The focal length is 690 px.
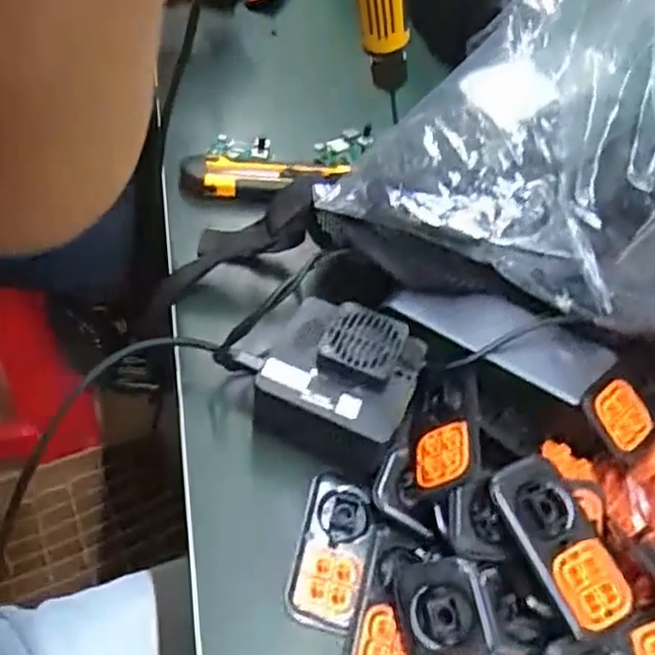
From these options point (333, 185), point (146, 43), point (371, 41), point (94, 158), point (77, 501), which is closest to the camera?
point (146, 43)

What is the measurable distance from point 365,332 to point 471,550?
0.118 m

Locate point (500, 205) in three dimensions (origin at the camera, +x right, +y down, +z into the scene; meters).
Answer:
(0.093, -0.067, 0.378)

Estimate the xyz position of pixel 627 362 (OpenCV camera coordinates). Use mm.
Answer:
(162, 18, 396)

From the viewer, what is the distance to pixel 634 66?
332 millimetres

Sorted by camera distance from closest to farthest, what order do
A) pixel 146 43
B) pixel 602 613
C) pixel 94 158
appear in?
pixel 146 43 < pixel 94 158 < pixel 602 613

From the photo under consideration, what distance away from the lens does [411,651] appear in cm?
33.1

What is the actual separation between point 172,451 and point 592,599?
0.902 metres

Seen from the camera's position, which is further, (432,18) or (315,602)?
(432,18)

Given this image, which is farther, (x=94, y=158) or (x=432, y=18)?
(x=432, y=18)

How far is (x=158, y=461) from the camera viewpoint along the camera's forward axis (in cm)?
114.4

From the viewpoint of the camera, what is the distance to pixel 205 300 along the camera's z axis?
462 millimetres

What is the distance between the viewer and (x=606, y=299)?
35.3 centimetres

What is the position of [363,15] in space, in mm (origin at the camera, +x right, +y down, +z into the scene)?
(25, -212, 453)

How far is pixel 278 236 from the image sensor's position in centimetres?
43.6

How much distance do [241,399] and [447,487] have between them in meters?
0.140

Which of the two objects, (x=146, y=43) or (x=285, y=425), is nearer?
(x=146, y=43)

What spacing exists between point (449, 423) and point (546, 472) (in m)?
0.050

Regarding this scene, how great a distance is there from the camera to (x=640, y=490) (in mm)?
374

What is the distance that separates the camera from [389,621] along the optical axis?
340 mm

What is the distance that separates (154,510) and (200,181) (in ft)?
2.436

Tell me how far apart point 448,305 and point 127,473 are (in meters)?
0.873

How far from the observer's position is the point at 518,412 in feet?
1.231
